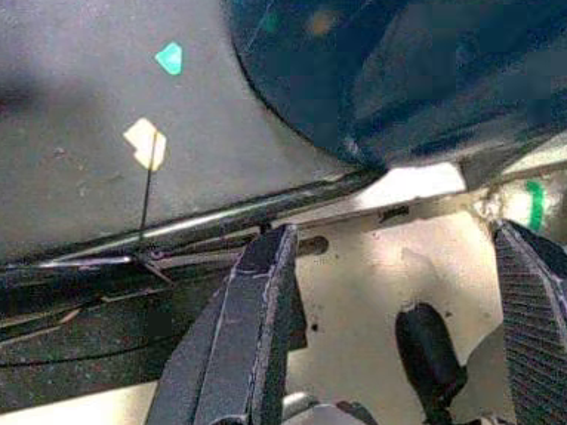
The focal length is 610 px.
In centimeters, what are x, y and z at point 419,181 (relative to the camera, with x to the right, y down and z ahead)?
(17.0, -3.8, 74.3)

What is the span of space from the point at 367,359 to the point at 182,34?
0.490 meters

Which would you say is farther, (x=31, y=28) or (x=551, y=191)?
(x=551, y=191)

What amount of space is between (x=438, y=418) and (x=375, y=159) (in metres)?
0.463

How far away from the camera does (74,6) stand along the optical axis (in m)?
0.342

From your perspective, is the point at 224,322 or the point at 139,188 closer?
the point at 224,322

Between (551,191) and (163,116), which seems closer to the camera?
(163,116)

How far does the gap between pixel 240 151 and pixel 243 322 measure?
0.866 ft

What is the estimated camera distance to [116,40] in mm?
342

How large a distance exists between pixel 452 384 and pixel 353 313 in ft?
0.457

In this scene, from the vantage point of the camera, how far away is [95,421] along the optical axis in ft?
2.183

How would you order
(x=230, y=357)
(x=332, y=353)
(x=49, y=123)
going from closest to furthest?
(x=230, y=357) < (x=49, y=123) < (x=332, y=353)

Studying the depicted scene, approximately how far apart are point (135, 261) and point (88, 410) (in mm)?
409

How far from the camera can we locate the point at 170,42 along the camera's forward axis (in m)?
0.348

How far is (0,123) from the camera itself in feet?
1.055

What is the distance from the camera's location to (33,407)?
0.663 meters

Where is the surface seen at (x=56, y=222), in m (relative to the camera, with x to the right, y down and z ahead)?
(-0.114, 0.005, 0.315)

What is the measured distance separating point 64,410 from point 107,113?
44.5 centimetres

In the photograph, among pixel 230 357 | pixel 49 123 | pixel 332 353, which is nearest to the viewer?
pixel 230 357

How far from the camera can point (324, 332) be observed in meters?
0.727

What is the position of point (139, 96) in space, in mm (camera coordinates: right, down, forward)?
(-79, -64, 338)

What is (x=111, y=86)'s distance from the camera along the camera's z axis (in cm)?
33.6

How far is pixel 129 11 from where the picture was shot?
34.7cm
